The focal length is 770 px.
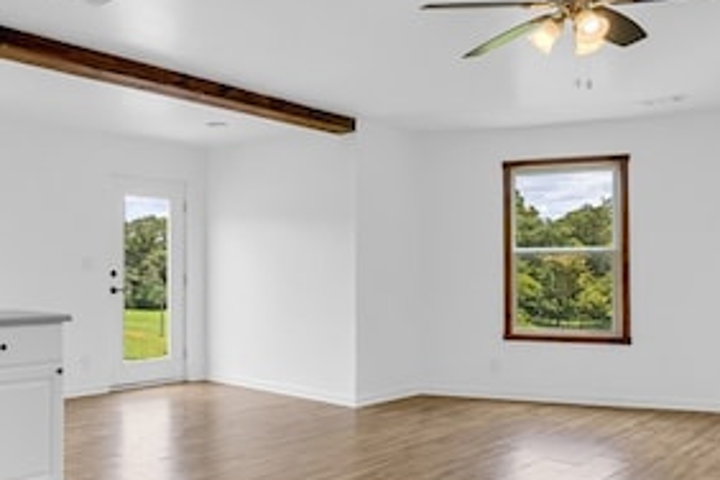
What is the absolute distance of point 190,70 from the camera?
15.5 ft

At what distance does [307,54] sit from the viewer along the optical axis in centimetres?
449

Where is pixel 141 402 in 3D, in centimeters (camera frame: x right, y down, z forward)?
(-188, 139, 637)

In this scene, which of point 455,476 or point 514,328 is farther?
point 514,328

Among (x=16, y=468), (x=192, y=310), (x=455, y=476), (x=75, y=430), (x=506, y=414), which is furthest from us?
(x=192, y=310)

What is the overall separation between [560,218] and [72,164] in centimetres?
436

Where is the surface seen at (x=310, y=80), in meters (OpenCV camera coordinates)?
(-0.35, -1.06, 5.11)

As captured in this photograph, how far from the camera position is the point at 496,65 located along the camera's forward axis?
489cm

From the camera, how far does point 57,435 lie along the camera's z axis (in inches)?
137

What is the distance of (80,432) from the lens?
5140 mm

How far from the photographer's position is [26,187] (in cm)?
615

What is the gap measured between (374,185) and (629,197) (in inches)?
84.1

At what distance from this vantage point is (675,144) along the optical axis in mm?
6777

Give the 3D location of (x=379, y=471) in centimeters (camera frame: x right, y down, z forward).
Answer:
(9, 132, 446)

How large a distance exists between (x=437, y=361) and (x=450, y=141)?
2062 mm

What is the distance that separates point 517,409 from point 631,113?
8.51ft

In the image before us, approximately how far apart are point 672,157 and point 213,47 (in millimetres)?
4217

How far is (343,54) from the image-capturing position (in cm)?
452

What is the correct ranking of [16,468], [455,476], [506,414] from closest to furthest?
1. [16,468]
2. [455,476]
3. [506,414]

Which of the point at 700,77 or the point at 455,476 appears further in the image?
the point at 700,77

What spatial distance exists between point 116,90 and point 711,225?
189 inches

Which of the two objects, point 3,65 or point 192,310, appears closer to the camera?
point 3,65

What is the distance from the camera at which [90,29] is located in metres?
3.82
